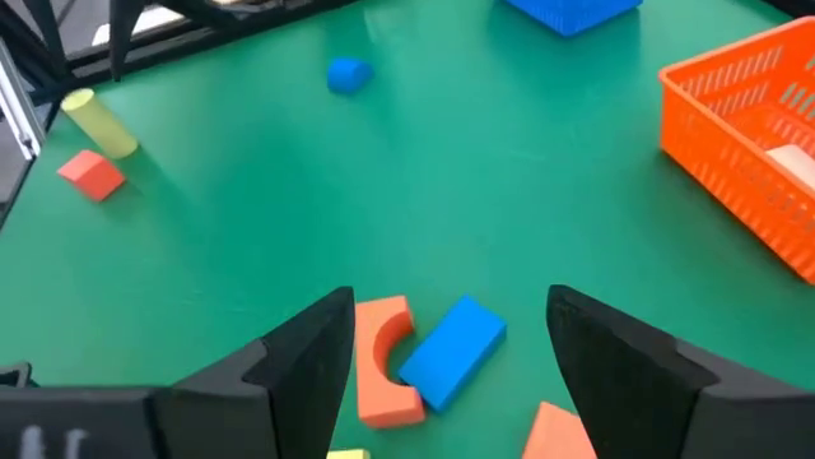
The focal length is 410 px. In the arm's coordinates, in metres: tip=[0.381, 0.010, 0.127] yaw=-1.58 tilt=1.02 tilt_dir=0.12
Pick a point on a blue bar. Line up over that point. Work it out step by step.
Blue bar: at (455, 351)
Going straight down, the gripper lands at: (484, 418)
Gap right in the picture ≈ -0.011 m
Gap up in the picture ≈ 0.030 m
Picture right, in the arm's axes = (cos(yaw), sin(yaw)) = (cos(-1.58), sin(-1.58)) = (-0.009, -1.000)
Picture up, in the arm's axes = (-sin(yaw), cos(yaw)) = (1.000, -0.009)
Move = gap right * picture right + gap up * picture up = -0.011 * (-0.009, -1.000) + 0.030 * (1.000, -0.009) = (0.030, 0.011) m
Target = tip + move = (0.381, 0.010) + (0.030, 0.011) = (0.411, 0.021) m
Distance to move = sqrt(0.030^2 + 0.011^2) = 0.032 m
Lined up before moving (within 0.02 m)? 0.032 >= 0.02, so no
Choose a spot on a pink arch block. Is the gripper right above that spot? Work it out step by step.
Pink arch block: at (382, 360)
Going straight down, the gripper lands at: (484, 418)
Gap right in the picture ≈ -0.051 m
Gap up in the picture ≈ 0.029 m
Picture right, in the arm's axes = (cos(yaw), sin(yaw)) = (cos(-1.58), sin(-1.58)) = (-0.009, -1.000)
Picture up, in the arm's axes = (-sin(yaw), cos(yaw)) = (1.000, -0.009)
Move = gap right * picture right + gap up * picture up = -0.051 * (-0.009, -1.000) + 0.029 * (1.000, -0.009) = (0.029, 0.051) m
Target = tip + move = (0.381, 0.010) + (0.029, 0.051) = (0.410, 0.061) m
Distance to move = sqrt(0.029^2 + 0.051^2) = 0.059 m
Lined up (within 0.02 m)? 0.059 >= 0.02, so no
